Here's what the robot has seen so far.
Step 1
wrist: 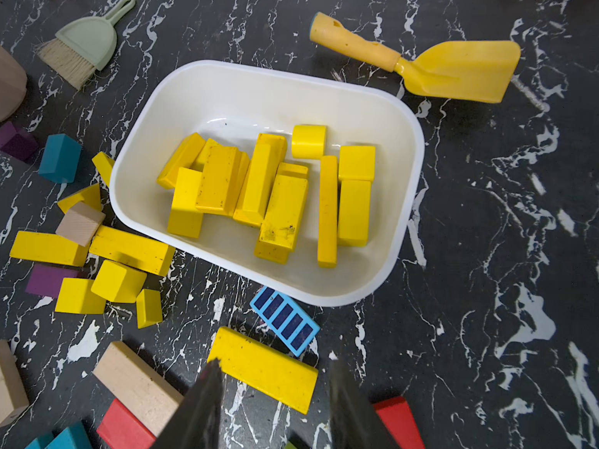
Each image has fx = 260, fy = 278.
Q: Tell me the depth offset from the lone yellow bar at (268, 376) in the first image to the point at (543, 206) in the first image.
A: 33 millimetres
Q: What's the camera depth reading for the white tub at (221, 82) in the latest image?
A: 251 millimetres
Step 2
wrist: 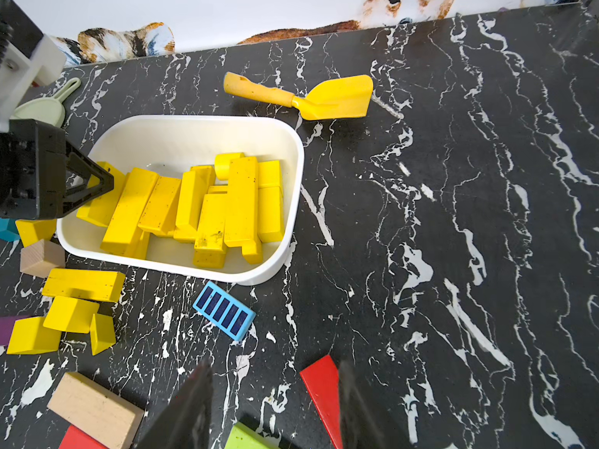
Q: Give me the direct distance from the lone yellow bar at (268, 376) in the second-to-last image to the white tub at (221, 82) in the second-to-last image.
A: 254 millimetres
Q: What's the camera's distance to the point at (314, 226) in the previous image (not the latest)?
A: 251 millimetres
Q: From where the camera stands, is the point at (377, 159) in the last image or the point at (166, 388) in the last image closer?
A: the point at (166, 388) in the last image
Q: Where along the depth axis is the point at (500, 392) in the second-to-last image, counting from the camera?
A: 206 millimetres
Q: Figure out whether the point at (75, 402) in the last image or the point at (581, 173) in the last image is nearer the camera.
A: the point at (75, 402) in the last image
